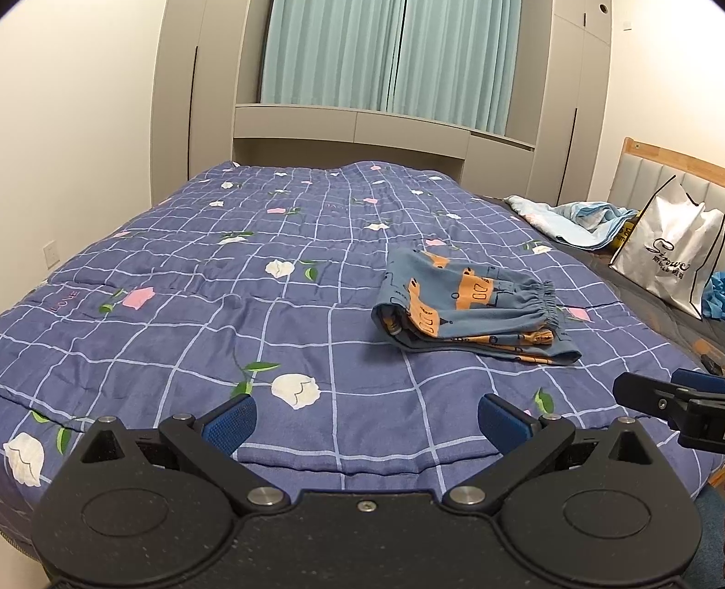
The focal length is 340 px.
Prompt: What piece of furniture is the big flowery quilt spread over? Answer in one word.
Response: Bed

Prompt: The spot at <527, 193> closer than 100 centimeters to the lens?
Response: no

Prompt: Who is nearer to the camera, the blue checked quilt at <225, 319> or the light blue crumpled cloth at <575, 222>?
Response: blue checked quilt

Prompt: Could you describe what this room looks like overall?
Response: It's a bedroom with a bed covered by a bluish-purple quilt with a white grid and flowers, and a patterned cloth item lies on top. Tall beige cabinets and pale teal curtains fill the far end, with a white bag and more fabric off to the right. Black gripper parts show along the bottom and right edge.

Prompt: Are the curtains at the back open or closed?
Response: The curtains are drawn closed, with just a thin dark line where they meet.

